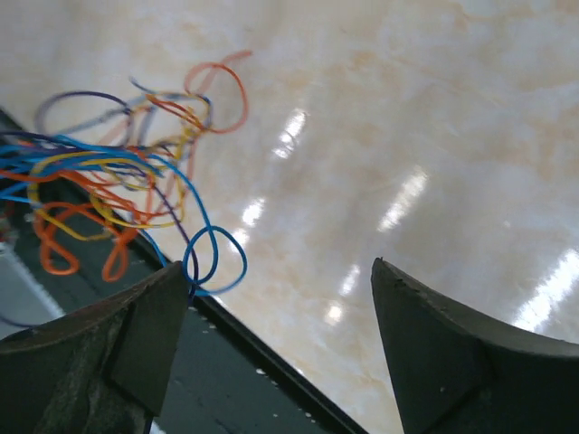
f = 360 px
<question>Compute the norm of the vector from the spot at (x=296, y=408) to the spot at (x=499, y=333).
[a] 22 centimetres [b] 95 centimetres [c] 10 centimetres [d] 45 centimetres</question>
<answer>a</answer>
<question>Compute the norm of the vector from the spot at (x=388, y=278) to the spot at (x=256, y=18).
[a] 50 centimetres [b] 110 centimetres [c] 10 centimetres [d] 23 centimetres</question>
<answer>d</answer>
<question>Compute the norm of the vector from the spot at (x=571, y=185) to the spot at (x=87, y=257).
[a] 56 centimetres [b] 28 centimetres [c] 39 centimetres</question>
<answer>c</answer>
